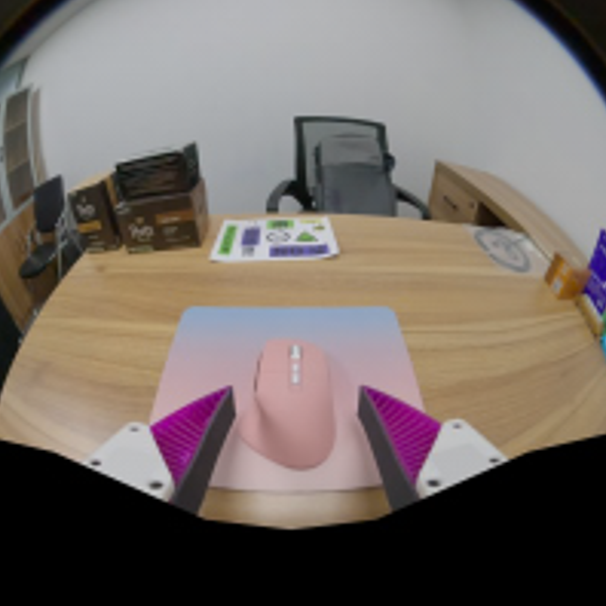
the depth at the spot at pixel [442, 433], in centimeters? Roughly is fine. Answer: 9 cm
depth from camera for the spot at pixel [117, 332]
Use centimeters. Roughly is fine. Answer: 28 cm
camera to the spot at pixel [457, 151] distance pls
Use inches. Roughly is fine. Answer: 53 in
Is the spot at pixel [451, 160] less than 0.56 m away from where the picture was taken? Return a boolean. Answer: False
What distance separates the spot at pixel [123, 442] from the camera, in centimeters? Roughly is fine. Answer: 8 cm
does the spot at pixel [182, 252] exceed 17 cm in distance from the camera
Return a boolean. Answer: True
